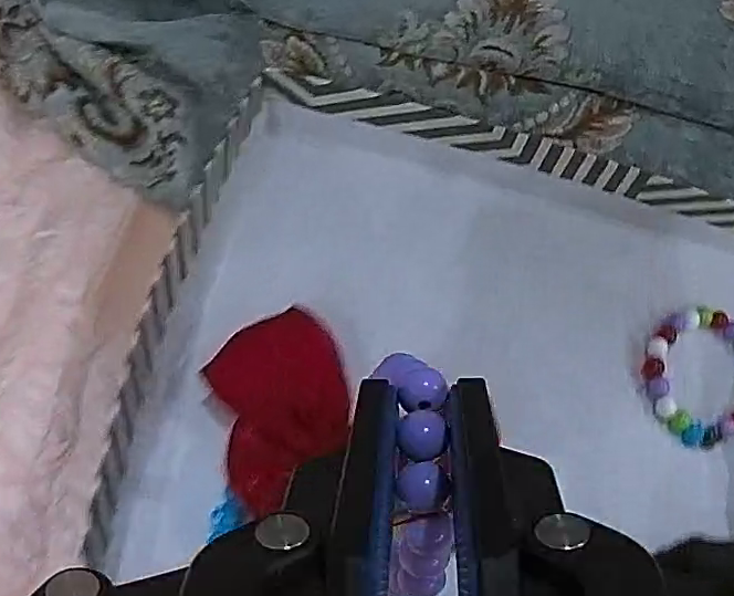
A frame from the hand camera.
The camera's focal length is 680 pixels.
the striped-rim tray at (537, 156) z-depth: 29 cm
point (524, 422) vs point (381, 494) closest: point (381, 494)
camera-to-point (463, 160) distance: 30 cm
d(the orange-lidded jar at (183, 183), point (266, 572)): not visible
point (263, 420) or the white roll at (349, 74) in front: not in this picture
